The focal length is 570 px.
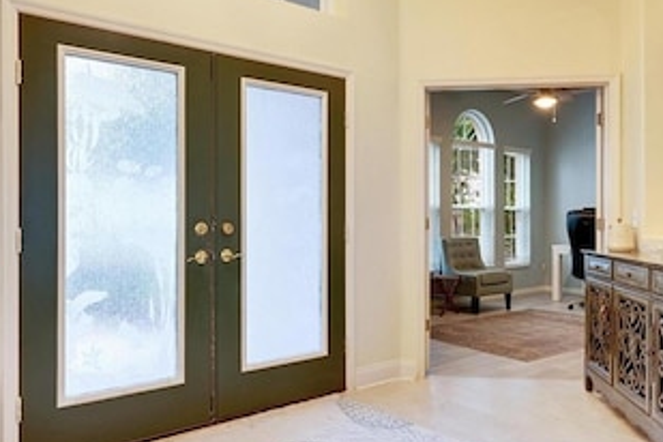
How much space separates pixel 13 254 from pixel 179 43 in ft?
4.52

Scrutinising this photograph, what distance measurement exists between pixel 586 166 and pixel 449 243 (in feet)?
9.52

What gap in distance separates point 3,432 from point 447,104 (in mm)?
6502

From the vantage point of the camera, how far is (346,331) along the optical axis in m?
3.94

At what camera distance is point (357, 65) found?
3944mm

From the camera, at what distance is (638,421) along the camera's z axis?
3.03 metres

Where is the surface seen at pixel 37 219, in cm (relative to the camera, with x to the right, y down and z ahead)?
(-139, -1, 274)

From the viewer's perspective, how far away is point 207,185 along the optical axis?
3.27 meters

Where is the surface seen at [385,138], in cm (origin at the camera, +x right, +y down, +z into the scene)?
(39, -60, 413)

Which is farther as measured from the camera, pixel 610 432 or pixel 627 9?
pixel 627 9

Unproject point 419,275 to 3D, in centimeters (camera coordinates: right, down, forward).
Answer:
(65, 40, 424)

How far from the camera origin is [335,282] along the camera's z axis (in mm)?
3872

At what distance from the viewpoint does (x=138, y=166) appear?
305 centimetres

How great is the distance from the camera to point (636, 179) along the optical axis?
12.9ft

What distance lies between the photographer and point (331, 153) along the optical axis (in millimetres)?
3829

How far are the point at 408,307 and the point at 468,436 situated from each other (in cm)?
126

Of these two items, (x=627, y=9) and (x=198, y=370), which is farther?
(x=627, y=9)

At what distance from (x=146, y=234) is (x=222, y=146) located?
2.17ft

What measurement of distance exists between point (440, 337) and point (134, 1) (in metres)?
4.14

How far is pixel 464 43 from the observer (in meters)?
4.19
